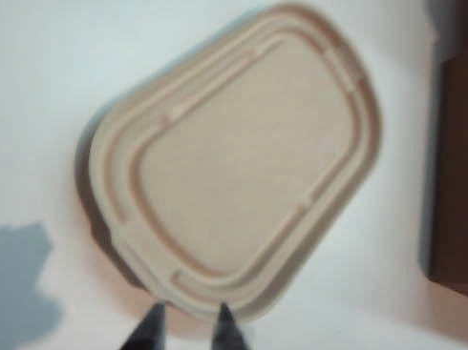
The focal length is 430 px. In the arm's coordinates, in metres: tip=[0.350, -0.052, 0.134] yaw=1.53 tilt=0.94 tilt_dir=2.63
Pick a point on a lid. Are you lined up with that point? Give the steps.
Lid: pixel (224, 166)
Spot straight below the gripper: (73, 295)
Gap right in the picture ≈ 0.067 m
Gap up in the picture ≈ 0.065 m
Picture right, in the arm's axes = (cos(yaw), sin(yaw)) = (cos(1.53), sin(1.53)) = (0.041, 0.999)
Picture up, in the arm's axes = (-sin(yaw), cos(yaw)) = (-0.999, 0.041)
Move = gap right × picture right + gap up × picture up = 0.067 × (0.041, 0.999) + 0.065 × (-0.999, 0.041) = (-0.062, 0.070) m
Target = tip + move = (0.350, -0.052) + (-0.062, 0.070) = (0.288, 0.018) m
Length of the move = √((-0.062)² + 0.070²) = 0.094 m
Lined up (within 0.02 m)? 0.094 ≥ 0.02, so no
